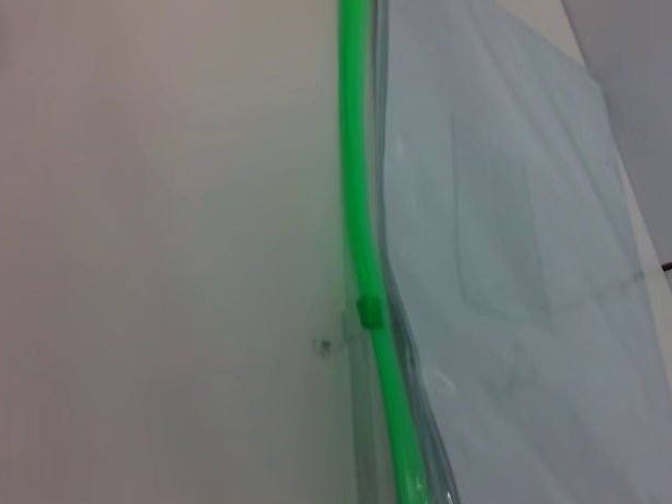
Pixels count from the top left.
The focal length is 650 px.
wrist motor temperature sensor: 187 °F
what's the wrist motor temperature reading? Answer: the wrist motor temperature reads 187 °F.
Give an estimate of the distance between the spot at pixel x=446, y=92 and the zipper @ x=359, y=208. Measure in millimeters. Roughly is fine. Use a full sentence. Answer: The zipper @ x=359, y=208 lies at a distance from the spot at pixel x=446, y=92 of about 107mm.
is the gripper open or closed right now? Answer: can't tell, since no gripper fingers are clearly visible in the photo.
is the bag @ x=505, y=265 behind the zipper @ x=359, y=208 depth-wise Answer: yes
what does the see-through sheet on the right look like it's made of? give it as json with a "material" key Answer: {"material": "plastic"}
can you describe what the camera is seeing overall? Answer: it's a close-up, slightly blurry view of pale, translucent sheeting with a bright green strip running from the top down to the bottom. a small darker green piece sits on the strip partway down. the surroundings are mostly plain white and grey.
